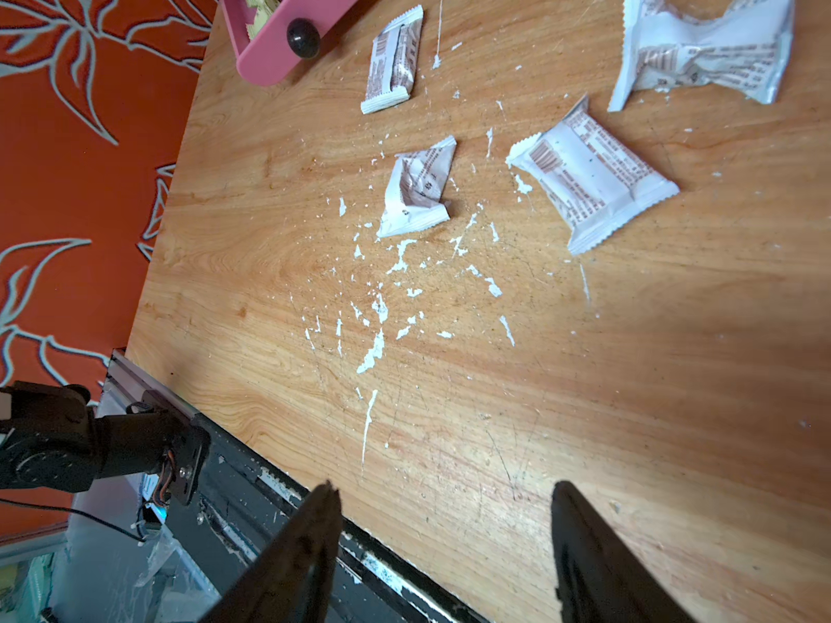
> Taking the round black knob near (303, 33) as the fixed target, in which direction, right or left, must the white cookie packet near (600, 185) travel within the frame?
Left.
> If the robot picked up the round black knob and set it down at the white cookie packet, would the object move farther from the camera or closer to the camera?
Closer.
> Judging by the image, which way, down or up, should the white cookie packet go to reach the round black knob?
Up.
